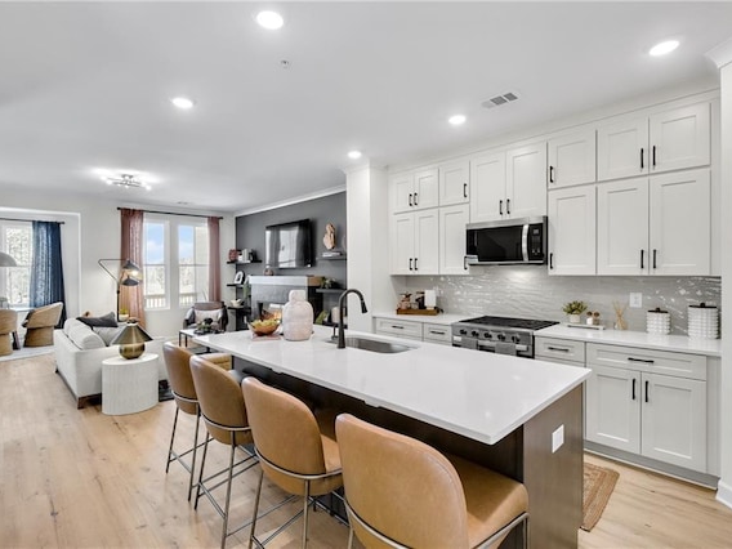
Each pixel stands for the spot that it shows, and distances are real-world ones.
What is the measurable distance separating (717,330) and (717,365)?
48cm

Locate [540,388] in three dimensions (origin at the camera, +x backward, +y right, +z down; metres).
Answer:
(-1.56, 0.70, 0.46)

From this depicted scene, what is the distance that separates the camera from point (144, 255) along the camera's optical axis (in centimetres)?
752

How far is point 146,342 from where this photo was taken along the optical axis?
440 centimetres

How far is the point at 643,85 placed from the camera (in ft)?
8.87

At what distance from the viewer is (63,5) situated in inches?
74.1

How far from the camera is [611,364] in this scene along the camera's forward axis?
2.78 meters

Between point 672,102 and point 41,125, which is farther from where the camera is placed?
point 41,125

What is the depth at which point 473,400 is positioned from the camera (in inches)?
56.3

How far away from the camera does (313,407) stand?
2.28 m

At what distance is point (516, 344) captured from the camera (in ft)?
10.6

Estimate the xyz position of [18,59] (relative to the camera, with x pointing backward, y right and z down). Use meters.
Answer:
(-2.35, -2.10, -1.29)

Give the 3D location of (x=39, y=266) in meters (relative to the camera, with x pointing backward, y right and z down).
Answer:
(-7.13, -5.97, -0.15)

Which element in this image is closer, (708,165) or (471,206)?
(708,165)

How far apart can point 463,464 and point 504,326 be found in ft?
6.67

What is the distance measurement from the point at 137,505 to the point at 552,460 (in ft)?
7.76

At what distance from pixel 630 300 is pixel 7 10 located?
446cm

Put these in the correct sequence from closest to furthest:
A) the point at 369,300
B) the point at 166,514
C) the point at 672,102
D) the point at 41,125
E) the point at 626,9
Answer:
the point at 626,9 → the point at 166,514 → the point at 672,102 → the point at 41,125 → the point at 369,300

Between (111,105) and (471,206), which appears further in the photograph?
(471,206)

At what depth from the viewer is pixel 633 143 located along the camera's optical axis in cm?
294

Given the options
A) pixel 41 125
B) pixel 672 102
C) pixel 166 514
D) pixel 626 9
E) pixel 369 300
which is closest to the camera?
pixel 626 9

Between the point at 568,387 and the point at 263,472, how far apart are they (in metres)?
1.37

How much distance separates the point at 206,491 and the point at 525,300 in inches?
124
